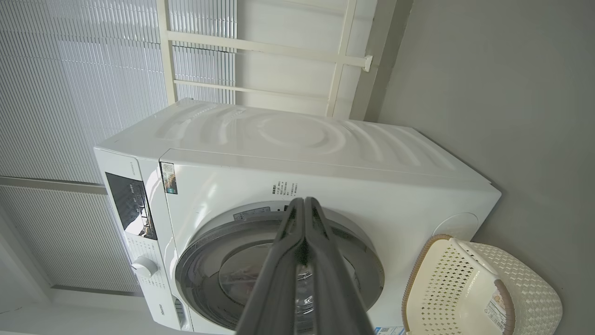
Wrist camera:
Question: At what distance from the camera does pixel (498, 313) appear? A rough figure will do.
Answer: Close to 48 centimeters.

Question: how much deeper in the frame is pixel (248, 38) than pixel (245, 121)
A rough figure will do.
Answer: About 52 centimeters.

Question: How far into the scene is pixel (250, 165), counting from the camera? A rough figure will do.
Answer: I'd say 45 centimeters.

Question: What's the z-distance of pixel (234, 15) from the camera? A rough figure will do.
Answer: The camera is 113 centimeters from pixel (234, 15).

Question: What's the camera's distance to pixel (114, 11)? A rough figure will do.
Answer: Close to 110 centimeters.

